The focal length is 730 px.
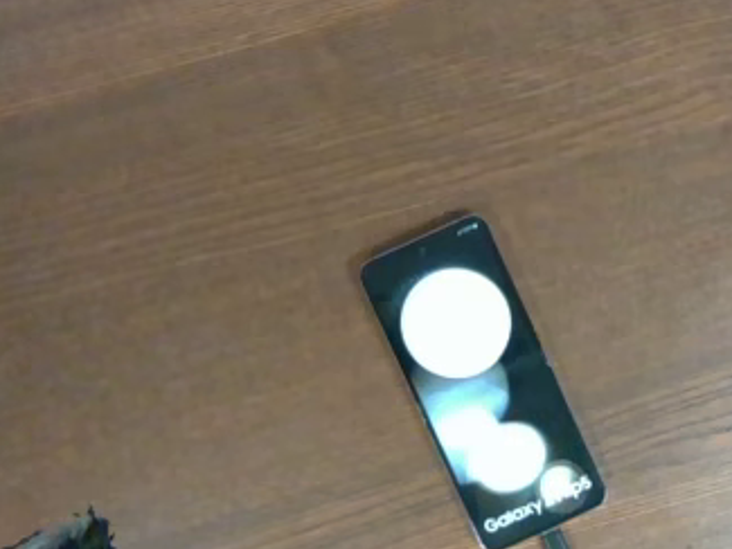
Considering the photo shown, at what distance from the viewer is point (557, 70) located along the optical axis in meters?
0.381

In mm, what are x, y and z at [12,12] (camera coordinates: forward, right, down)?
(419, -184, -138)

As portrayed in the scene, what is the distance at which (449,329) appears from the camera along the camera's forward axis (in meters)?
0.374

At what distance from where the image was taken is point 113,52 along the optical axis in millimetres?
411

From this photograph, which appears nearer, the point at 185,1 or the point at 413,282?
the point at 413,282

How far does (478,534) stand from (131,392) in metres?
0.197

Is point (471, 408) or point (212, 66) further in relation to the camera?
point (212, 66)

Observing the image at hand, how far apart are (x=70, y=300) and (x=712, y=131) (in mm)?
350

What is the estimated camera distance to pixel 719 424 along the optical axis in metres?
0.361

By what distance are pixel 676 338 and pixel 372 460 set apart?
0.173 metres

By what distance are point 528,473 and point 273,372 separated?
14.3 cm

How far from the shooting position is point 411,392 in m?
0.379

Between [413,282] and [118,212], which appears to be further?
[118,212]

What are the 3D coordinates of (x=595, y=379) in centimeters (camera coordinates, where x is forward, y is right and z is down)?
(37.1, 12.1, 5.5)

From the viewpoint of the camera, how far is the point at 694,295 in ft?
1.200

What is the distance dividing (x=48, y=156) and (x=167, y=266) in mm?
86

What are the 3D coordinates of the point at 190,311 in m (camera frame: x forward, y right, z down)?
(0.400, -0.090, 0.020)

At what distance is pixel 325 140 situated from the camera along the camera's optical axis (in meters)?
0.395

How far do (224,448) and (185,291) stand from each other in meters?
0.085

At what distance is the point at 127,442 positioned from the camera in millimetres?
401

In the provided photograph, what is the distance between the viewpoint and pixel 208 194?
40.1cm
